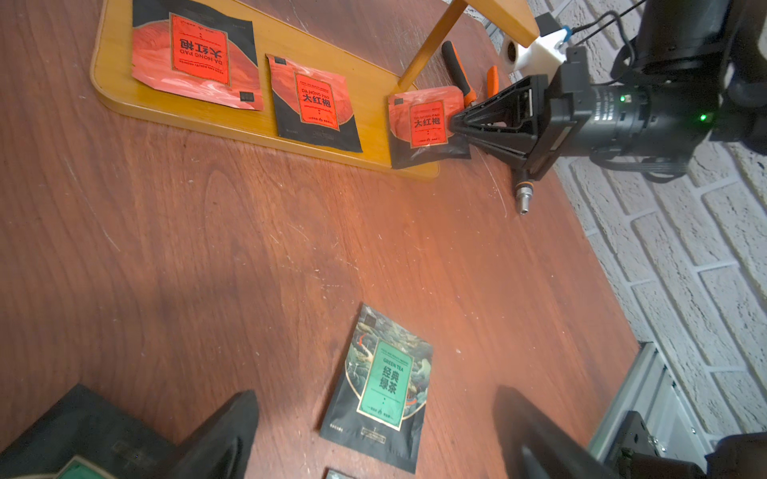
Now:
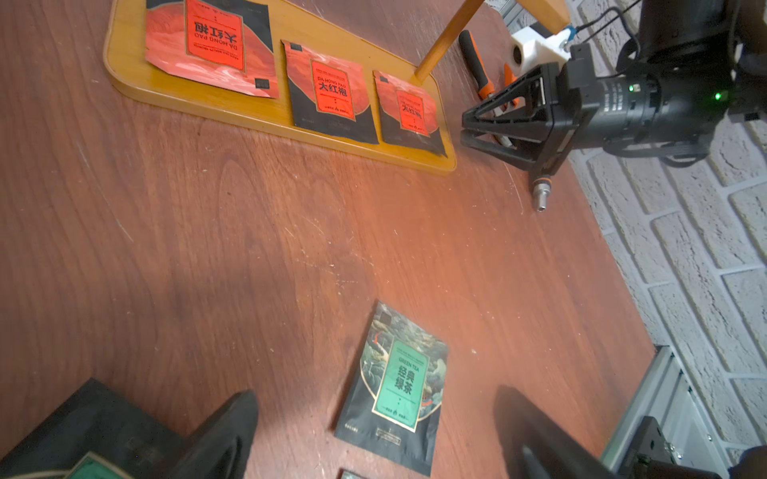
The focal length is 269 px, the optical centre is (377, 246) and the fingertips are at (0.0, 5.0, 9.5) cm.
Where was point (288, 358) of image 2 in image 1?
[273, 361]
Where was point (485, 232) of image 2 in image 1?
[469, 235]
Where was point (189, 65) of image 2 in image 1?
[174, 80]
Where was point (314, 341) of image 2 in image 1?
[299, 344]
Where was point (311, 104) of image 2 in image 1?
[295, 115]
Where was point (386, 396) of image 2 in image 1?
[371, 396]
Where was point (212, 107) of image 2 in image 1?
[198, 120]
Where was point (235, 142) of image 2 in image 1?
[220, 153]
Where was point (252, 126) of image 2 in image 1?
[237, 137]
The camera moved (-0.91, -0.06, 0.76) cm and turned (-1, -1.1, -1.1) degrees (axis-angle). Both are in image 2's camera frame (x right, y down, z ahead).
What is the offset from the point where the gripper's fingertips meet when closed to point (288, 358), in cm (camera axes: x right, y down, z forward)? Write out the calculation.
In image 1: (273, 361)
Lens distortion: small
Without the rotation = (273, 361) rotated by (1, 1.1, 1.1) degrees = (278, 353)
Disparity in x = 278 - 288 = -10 px
Pixels from centre = 278 - 377 = -99 px
Depth = (focal length * move right - pixels from centre * move ahead) / disparity = (269 * (-0.91) - (-99) * 0.76) / (-10) = (-244.79 - (-75.24)) / (-10) = -169.55 / (-10) = 17.0 cm
Right of the camera ~ -5.6 cm
Down from the camera ~ 6.6 cm
From the fingertips = (right, down, depth) - fingertips = (-5.6, 6.6, 17.0) - (0.0, 5.0, 9.5) = (-5.6, 1.6, 7.5) cm
Between the fingers? no
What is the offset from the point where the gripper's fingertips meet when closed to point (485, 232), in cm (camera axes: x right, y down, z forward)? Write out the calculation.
In image 1: (469, 235)
Lens distortion: small
Without the rotation = (469, 235) rotated by (1, 1.1, 1.1) degrees = (475, 232)
Disparity in x = 475 - 485 = -10 px
Pixels from centre = 475 - 377 = 98 px
Depth = (focal length * move right - pixels from centre * move ahead) / disparity = (269 * (-0.91) - 98 * 0.76) / (-10) = (-244.79 - 74.48) / (-10) = -319.27 / (-10) = 31.9 cm
Right of the camera = (x - centre x) * depth / focal length = (485 - 377) * 31.9 / 269 = 12.8 cm
Down from the camera = (y - centre y) * depth / focal length = (232 - 246) * 31.9 / 269 = -1.7 cm
From the fingertips = (right, down, depth) - fingertips = (12.8, -1.7, 31.9) - (0.0, 5.0, 9.5) = (12.8, -6.7, 22.4) cm
Between the fingers? no
